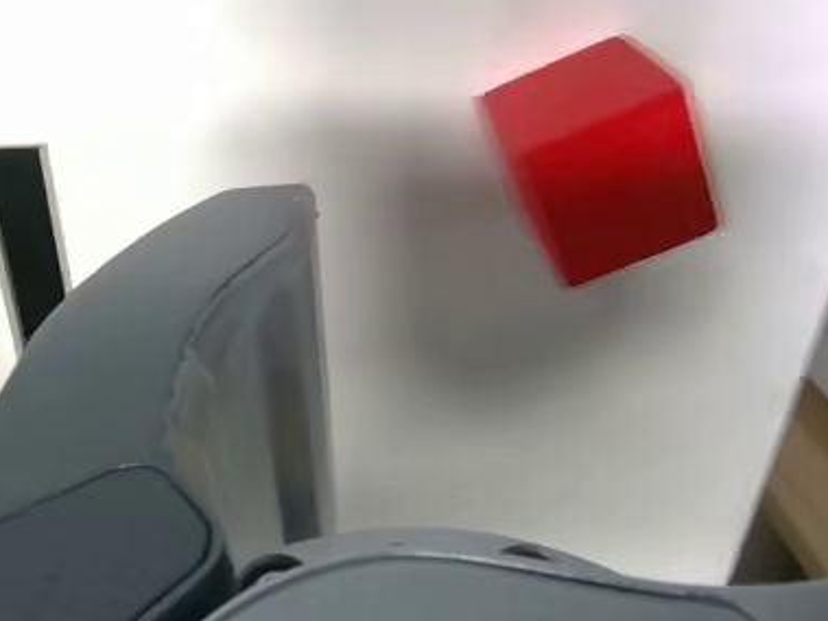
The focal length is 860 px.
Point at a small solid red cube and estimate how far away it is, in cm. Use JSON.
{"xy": [595, 130], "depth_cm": 18.5}
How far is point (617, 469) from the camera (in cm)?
29.0
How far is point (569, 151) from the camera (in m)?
0.19
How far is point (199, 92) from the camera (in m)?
0.22
